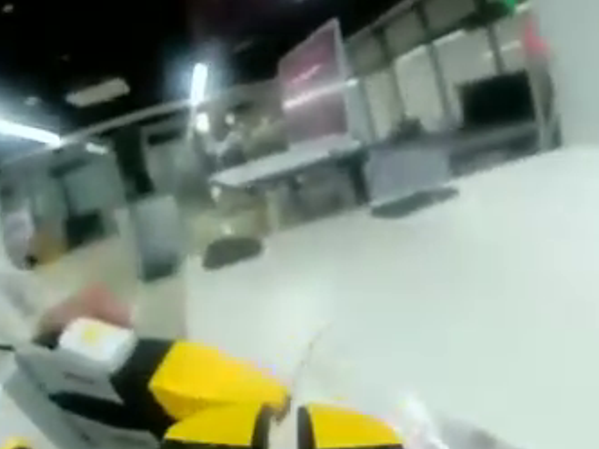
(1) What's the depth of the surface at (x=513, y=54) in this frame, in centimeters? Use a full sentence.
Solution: Looking through the camera, the surface at (x=513, y=54) is about 302.1 centimeters away.
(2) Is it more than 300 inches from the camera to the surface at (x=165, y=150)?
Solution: no
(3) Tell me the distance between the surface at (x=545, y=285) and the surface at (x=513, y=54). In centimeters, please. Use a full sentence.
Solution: The Euclidean distance from the surface at (x=545, y=285) to the surface at (x=513, y=54) measures 371.5 centimeters.
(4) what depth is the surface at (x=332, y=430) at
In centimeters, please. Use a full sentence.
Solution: The z-distance from the camera to the surface at (x=332, y=430) is 9.1 centimeters.
